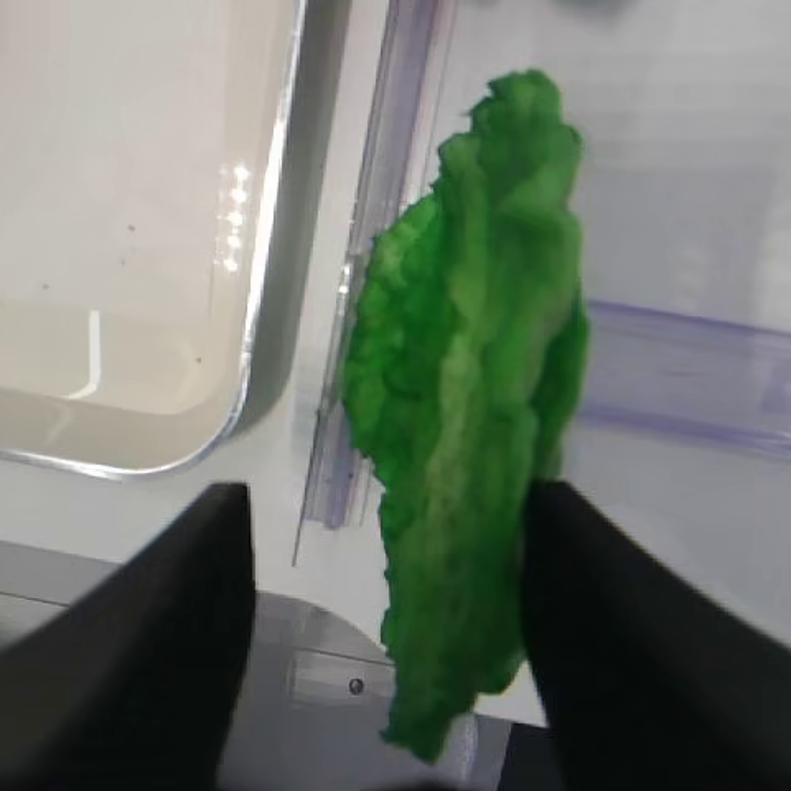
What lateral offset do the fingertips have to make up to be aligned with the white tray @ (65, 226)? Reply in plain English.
I'd say 0.088 metres left.
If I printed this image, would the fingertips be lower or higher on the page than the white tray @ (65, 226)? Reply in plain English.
The fingertips are lower in the image.
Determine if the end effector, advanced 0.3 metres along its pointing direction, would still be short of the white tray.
no
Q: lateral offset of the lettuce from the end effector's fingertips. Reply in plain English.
Something like 0.011 metres right.
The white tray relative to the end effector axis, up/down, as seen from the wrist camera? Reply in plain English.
About 0.023 metres up.
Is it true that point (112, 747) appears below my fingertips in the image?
Yes.
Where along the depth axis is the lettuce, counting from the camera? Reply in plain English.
It's about 0.107 metres away.
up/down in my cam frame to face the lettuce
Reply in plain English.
Go up.
